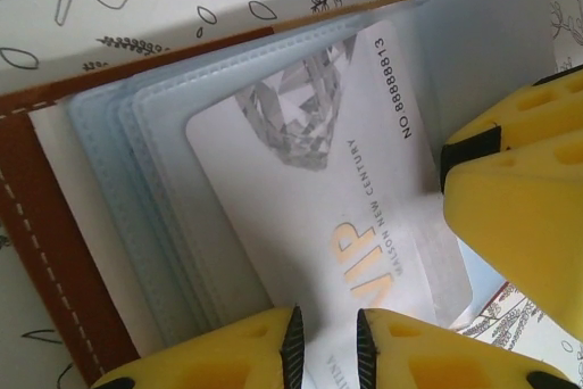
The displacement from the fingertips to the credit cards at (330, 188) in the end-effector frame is 0.0 centimetres to the left, 2.6 centimetres up and 1.5 centimetres forward.
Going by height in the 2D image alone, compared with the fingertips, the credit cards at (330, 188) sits higher.
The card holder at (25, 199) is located 6.2 centimetres from the end effector's fingertips.
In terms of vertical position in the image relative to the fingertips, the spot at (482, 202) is further up.
